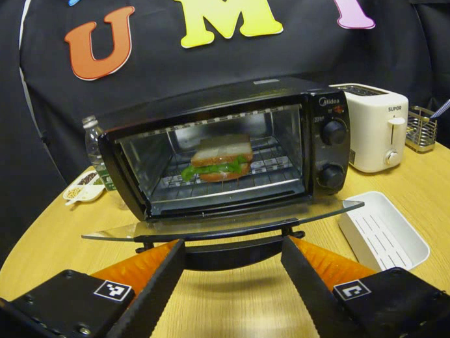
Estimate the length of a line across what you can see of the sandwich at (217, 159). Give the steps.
Physical size ~ 10.5 cm
Edges: (189, 165), (252, 153)
Size in the image = sqrt((252 - 189)**2 + (165 - 153)**2) = 64 px
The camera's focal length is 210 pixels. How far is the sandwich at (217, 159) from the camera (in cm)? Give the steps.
Distance = focal length * physical size / size in the image = 210 * 10.5 / 64 = 34.5 cm
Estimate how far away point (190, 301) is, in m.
0.186
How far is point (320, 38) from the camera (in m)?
0.567
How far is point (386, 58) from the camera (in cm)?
57.0
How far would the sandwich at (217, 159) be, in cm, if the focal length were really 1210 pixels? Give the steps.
Distance = focal length * physical size / size in the image = 1210 * 10.5 / 64 = 198.5 cm
